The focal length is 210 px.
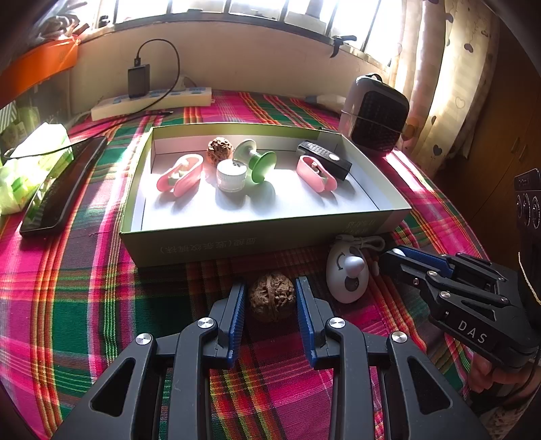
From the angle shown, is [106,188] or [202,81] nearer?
[106,188]

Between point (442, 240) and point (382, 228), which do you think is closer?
point (382, 228)

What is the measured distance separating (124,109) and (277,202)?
1.175 feet

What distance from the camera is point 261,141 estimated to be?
0.761ft

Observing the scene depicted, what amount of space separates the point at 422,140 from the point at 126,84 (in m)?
1.058

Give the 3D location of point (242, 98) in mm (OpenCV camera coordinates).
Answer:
(-63, -300, 406)

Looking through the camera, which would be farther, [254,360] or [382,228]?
[382,228]

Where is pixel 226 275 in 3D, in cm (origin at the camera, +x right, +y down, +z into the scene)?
(-2.9, 2.9, 13.2)

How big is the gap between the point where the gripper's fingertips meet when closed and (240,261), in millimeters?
26

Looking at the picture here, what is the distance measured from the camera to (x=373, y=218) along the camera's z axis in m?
0.158

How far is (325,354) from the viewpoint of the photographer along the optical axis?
0.214 ft

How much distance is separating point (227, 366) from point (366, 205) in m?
0.210

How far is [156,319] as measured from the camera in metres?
0.103

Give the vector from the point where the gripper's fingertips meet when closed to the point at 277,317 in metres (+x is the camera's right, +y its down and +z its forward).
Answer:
(0.004, 0.013, -0.024)

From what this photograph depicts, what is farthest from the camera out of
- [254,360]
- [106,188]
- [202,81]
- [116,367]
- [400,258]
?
[202,81]

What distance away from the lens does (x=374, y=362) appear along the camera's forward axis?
0.205 ft

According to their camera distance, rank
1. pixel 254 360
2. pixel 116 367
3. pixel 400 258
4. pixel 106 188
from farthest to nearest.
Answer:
pixel 106 188, pixel 400 258, pixel 254 360, pixel 116 367

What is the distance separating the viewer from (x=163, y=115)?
0.919 ft

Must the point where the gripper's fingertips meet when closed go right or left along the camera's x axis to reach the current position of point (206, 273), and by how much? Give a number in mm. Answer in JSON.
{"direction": "left", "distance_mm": 42}

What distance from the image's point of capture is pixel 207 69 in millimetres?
376

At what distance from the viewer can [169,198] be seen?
6.37 inches

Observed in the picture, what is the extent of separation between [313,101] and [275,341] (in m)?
0.536

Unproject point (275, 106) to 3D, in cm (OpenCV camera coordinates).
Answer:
(1.1, -27.6, 40.7)

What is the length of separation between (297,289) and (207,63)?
525mm

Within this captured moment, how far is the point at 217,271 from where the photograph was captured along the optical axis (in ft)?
0.434

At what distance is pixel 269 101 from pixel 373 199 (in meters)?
0.365

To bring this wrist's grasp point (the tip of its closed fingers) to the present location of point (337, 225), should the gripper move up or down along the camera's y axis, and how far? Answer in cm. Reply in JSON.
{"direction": "up", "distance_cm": 3.8}
